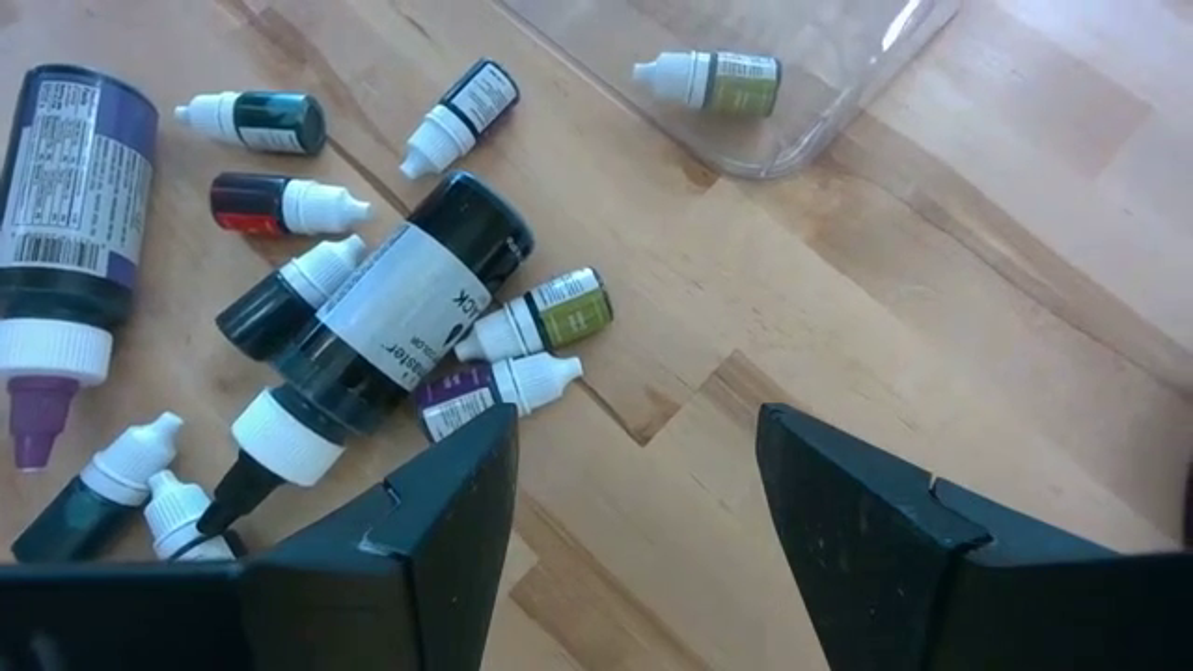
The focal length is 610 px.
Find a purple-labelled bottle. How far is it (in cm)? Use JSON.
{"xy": [68, 205], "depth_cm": 17.5}
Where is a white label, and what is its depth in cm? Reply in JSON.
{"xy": [373, 327], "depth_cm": 16.1}
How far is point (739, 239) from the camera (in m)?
0.20
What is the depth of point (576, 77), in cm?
22.4
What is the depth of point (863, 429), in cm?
18.6
